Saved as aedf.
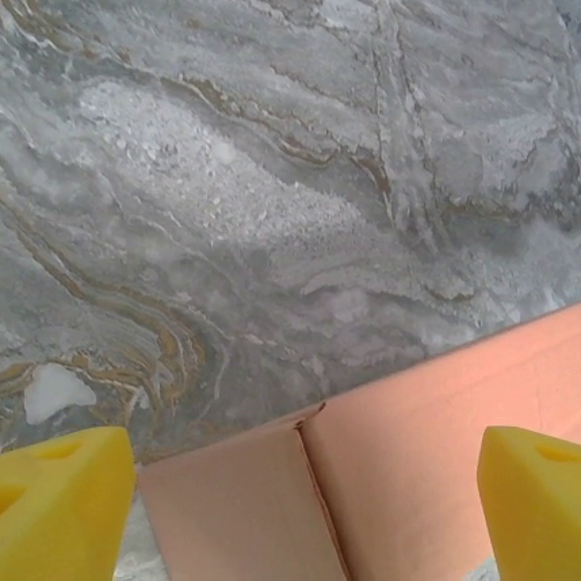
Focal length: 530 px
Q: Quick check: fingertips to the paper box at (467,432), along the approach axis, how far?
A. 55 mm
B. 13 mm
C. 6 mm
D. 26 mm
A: D
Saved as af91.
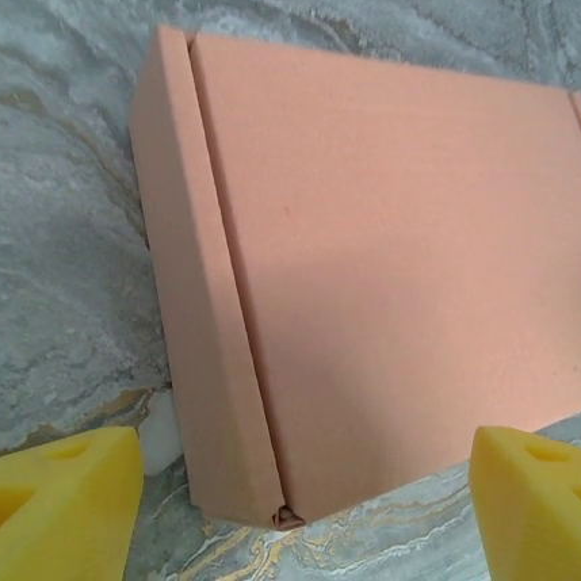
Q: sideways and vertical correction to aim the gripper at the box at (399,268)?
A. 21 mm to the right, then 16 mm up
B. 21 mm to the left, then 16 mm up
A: A
